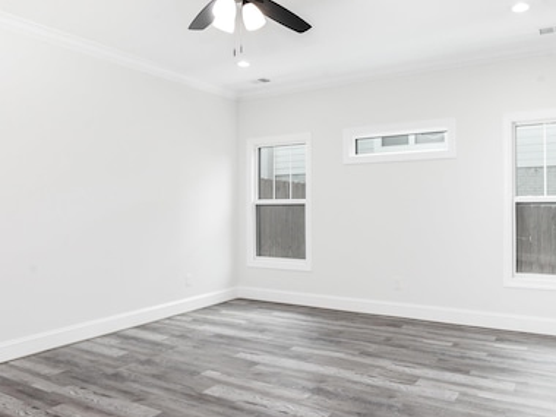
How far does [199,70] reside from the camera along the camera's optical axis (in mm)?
5234

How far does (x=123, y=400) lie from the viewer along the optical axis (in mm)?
3054

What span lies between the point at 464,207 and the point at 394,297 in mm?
1301

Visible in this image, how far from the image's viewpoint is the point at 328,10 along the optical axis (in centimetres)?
346

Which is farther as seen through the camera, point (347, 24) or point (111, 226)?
point (111, 226)

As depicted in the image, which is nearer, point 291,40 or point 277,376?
point 277,376

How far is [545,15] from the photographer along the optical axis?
10.6 ft

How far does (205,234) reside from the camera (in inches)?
227

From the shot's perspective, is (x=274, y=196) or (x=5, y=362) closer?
(x=5, y=362)

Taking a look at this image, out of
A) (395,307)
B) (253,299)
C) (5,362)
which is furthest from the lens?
(253,299)

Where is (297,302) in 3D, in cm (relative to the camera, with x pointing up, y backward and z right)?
(-119, -558, 28)

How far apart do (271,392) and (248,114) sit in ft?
13.3

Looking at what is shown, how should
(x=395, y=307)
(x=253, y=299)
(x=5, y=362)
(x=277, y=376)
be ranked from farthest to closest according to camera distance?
(x=253, y=299) → (x=395, y=307) → (x=5, y=362) → (x=277, y=376)

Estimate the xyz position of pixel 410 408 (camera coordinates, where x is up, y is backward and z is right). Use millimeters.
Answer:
(-1232, -2579, 819)

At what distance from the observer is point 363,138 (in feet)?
16.7

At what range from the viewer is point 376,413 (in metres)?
2.57

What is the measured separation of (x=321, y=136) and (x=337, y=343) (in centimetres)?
256

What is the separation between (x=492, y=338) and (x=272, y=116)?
3.79m

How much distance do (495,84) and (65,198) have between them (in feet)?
14.0

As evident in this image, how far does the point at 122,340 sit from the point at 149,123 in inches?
90.2

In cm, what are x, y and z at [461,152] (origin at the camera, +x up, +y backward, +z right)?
(58, -430, 193)

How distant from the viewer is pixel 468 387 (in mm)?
2809

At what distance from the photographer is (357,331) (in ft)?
14.1
